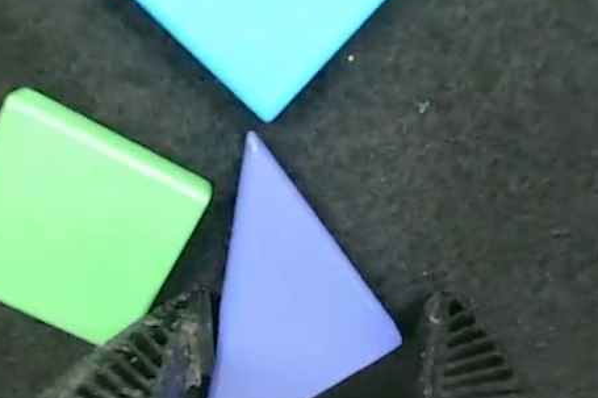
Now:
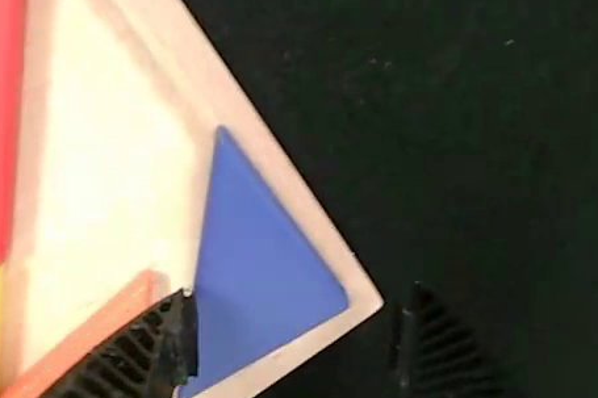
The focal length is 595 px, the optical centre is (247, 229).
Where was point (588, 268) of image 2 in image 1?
out of view
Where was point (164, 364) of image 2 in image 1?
on the gripper
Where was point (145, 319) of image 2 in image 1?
on the gripper
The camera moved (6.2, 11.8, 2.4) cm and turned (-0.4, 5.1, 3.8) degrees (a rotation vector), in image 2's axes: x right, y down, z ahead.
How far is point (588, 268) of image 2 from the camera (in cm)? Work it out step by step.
In image 1: out of view, so can't triangulate
Depth ≈ 16.3 cm
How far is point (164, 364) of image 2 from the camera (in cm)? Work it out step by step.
In image 1: it moves with the camera, so can't triangulate
Depth ≈ 11.0 cm
